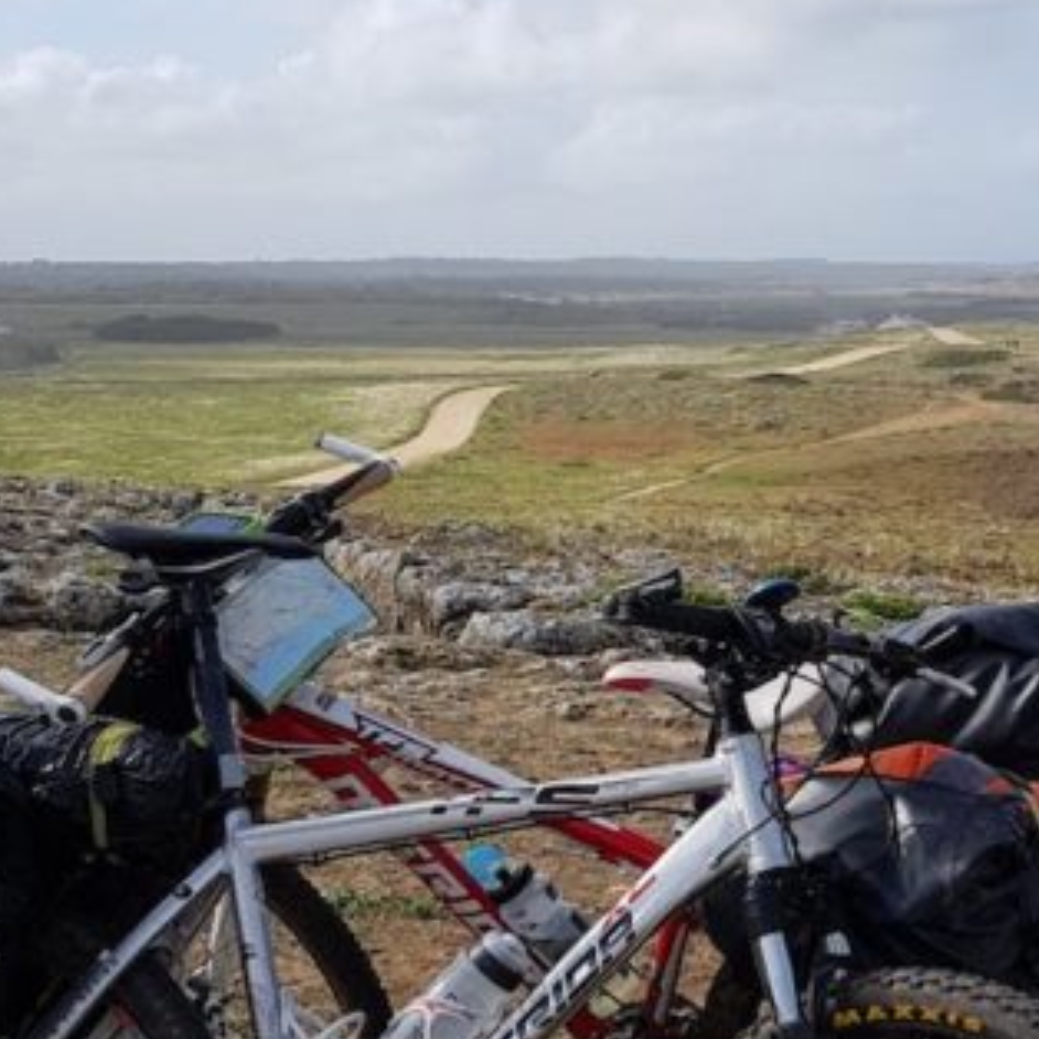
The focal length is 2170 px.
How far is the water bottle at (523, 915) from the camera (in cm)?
424.2
